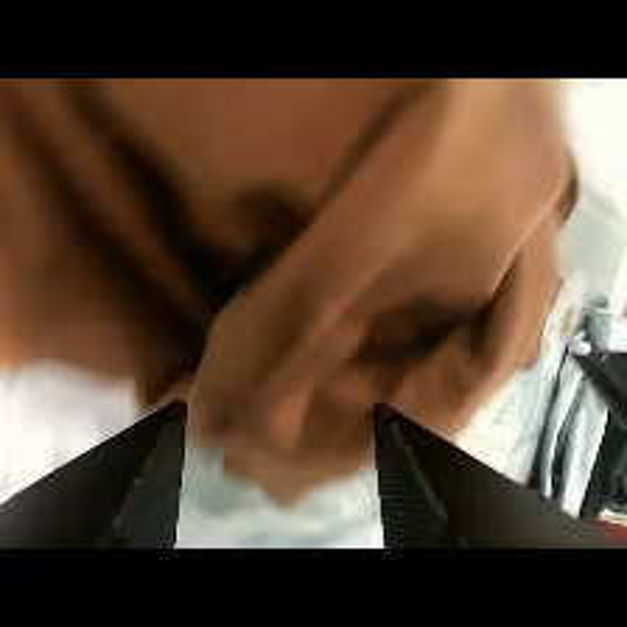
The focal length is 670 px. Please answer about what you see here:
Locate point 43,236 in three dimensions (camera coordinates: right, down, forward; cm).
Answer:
(-6.9, -2.4, 18.6)

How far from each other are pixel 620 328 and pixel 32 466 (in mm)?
760

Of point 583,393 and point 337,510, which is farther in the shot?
point 583,393

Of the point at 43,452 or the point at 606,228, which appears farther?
the point at 606,228

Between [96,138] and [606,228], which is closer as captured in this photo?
[96,138]

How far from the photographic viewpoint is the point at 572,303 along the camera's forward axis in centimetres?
70.1

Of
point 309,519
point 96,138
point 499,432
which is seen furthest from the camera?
point 499,432

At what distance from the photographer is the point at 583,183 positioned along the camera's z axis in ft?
1.999

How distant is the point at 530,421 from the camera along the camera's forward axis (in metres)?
0.630

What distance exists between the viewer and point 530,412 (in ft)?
2.045

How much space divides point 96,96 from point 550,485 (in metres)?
0.637

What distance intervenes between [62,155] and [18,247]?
0.091 feet

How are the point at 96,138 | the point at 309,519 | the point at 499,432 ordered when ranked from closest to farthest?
the point at 96,138 < the point at 309,519 < the point at 499,432

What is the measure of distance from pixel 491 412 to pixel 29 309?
0.429 metres

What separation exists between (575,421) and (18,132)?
2.155ft

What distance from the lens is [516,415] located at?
594 millimetres

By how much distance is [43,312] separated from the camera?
193 millimetres

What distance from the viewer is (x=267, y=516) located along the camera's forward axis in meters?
0.313

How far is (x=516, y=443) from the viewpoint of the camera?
2.011ft

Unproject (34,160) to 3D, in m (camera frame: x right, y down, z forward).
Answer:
(-0.068, -0.044, 0.179)

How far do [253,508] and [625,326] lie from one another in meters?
0.660

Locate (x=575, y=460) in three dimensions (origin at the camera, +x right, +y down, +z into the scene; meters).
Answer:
(0.293, 0.141, 0.697)

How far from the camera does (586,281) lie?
0.719 m
